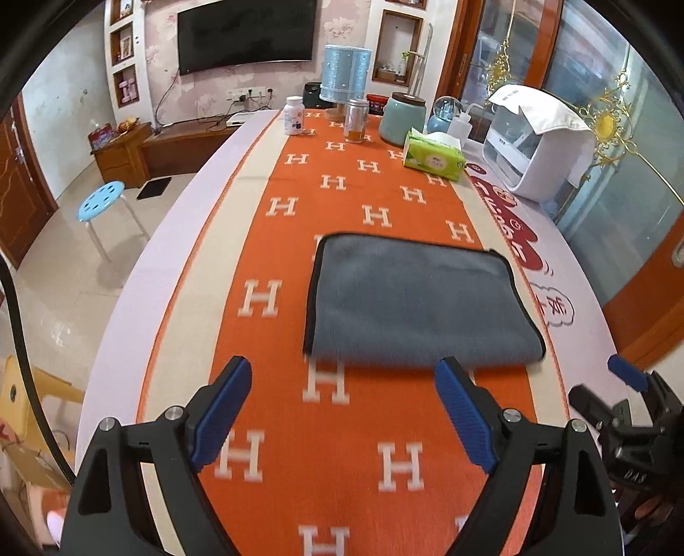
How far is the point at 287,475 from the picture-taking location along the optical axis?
0.19 m

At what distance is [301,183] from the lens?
441 mm

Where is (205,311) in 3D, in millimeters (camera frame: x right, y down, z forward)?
(-155, 25, 275)

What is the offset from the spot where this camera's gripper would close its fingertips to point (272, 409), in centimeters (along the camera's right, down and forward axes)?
(-6.4, 7.8, 9.2)

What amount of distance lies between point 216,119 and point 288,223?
204.6 centimetres

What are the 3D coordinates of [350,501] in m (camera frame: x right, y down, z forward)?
(0.009, 0.187, 0.178)

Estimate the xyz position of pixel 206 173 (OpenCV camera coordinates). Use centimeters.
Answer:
(-27.3, -23.9, 45.0)

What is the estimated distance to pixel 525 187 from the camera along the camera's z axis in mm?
514

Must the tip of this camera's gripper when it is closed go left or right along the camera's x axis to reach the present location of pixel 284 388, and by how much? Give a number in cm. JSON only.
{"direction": "left", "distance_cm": 5.3}

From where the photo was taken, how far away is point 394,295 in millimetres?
300

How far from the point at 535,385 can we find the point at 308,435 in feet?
0.93

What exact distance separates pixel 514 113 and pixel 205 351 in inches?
31.31

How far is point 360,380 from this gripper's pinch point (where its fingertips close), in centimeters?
13.3

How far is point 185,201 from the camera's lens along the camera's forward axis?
0.39 m

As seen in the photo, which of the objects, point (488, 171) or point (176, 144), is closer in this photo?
point (488, 171)

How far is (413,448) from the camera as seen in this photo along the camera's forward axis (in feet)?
0.69

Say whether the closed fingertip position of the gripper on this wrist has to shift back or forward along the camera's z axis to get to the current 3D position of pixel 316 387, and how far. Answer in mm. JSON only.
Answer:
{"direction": "forward", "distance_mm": 111}

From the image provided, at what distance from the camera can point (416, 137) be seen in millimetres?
494

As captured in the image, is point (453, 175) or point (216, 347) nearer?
point (216, 347)

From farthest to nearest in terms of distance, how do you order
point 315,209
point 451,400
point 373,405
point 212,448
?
point 315,209, point 373,405, point 451,400, point 212,448

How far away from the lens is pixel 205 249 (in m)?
0.33

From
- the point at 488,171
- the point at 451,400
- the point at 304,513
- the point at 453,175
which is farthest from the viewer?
the point at 488,171

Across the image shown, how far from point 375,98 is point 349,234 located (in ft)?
5.20

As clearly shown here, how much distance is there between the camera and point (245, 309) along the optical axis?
282 mm

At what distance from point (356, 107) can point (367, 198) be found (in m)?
0.28

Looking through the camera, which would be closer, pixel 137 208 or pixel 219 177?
pixel 219 177

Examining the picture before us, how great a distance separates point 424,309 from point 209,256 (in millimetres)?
283
